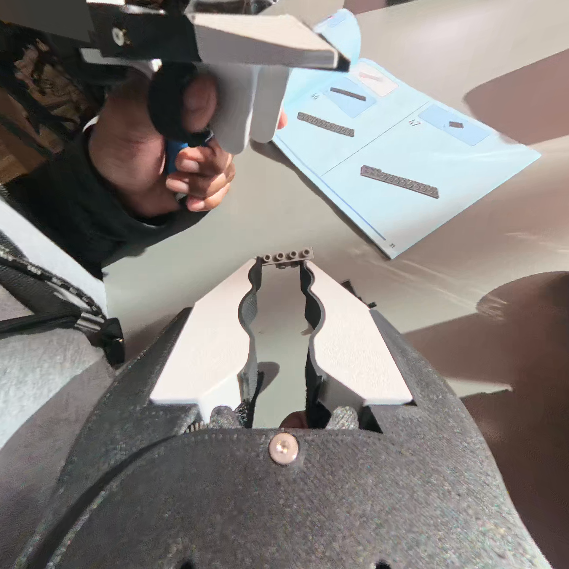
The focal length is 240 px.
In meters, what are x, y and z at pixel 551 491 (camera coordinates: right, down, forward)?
(0.121, 0.094, 0.108)

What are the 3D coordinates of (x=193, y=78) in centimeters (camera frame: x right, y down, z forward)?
(-4.7, -10.7, 12.4)

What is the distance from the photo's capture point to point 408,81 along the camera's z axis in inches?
8.75

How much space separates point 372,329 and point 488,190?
0.521 ft

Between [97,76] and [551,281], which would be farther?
[97,76]

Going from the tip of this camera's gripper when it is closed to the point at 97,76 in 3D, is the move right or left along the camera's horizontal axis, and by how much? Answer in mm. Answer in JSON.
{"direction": "left", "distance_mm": 127}

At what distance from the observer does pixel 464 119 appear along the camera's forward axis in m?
0.192

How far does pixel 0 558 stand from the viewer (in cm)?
10.2

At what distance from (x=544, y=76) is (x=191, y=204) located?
0.300 m

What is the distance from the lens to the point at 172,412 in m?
0.060

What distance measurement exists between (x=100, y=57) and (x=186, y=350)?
0.573 feet

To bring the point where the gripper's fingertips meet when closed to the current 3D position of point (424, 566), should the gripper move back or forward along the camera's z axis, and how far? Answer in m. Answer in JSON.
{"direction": "back", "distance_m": 0.116}

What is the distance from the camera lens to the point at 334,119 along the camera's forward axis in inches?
8.89

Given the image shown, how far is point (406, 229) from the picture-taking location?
0.171 metres

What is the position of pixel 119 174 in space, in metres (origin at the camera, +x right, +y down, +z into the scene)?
(-0.121, -0.081, 0.174)

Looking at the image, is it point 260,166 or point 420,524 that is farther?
point 260,166

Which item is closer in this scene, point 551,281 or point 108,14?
point 108,14

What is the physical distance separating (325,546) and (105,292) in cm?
25.4

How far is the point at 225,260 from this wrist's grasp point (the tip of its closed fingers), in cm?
6.9

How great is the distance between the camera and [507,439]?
11.8cm

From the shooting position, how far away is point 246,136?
0.142 m

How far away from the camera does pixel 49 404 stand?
140 mm

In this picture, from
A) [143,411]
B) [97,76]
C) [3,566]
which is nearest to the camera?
[143,411]

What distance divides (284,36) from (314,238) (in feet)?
0.369

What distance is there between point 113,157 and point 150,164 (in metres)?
0.022

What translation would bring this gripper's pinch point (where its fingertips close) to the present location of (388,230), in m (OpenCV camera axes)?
(0.077, -0.024, 0.021)

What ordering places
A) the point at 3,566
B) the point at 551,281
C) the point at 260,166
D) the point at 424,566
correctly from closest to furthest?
1. the point at 424,566
2. the point at 3,566
3. the point at 551,281
4. the point at 260,166
